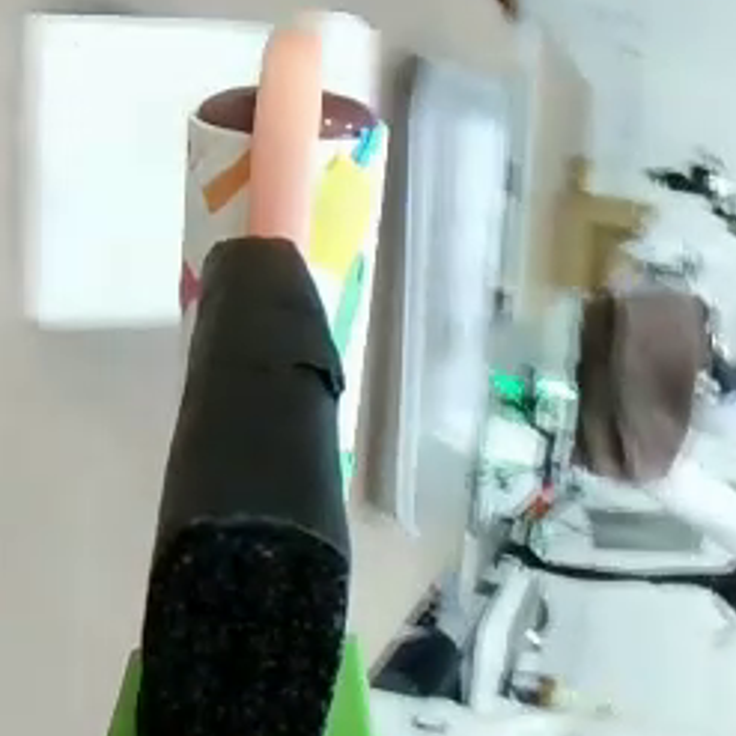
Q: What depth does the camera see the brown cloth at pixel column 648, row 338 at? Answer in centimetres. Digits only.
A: 76.7
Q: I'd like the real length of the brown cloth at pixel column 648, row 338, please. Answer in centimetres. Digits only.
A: 14.4
